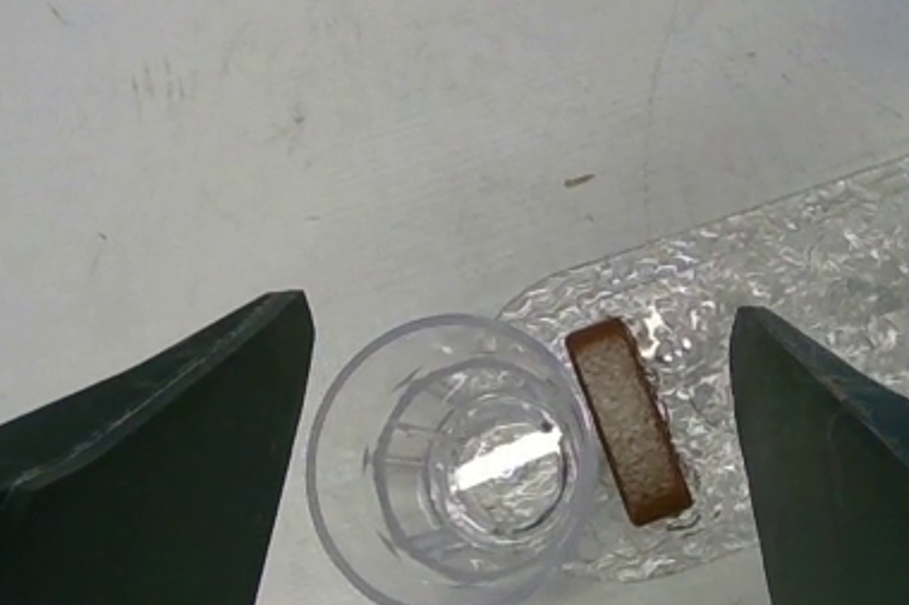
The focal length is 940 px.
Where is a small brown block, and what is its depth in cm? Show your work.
Location: (604, 347)
Edges: (595, 326), (665, 517)
Apparent size = √((665 − 595)² + (517 − 326)²) = 203 px
Real size ≈ 5.8 cm
Distance from the camera = focal length × real size ÷ apparent size = 940 × 5.8 ÷ 203 = 26.9 cm
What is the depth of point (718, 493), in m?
0.338
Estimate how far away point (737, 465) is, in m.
0.340
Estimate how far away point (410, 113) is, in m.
0.398
